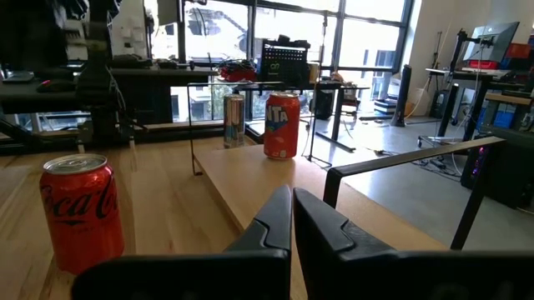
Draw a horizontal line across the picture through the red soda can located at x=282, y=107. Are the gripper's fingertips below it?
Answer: yes
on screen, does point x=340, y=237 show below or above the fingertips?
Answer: below
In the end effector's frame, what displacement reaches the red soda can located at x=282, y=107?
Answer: right by 0.7 cm; down by 4.0 cm; forward by 38.4 cm
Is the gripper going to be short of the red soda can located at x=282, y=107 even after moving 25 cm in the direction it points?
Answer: yes
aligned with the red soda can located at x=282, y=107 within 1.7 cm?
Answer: no
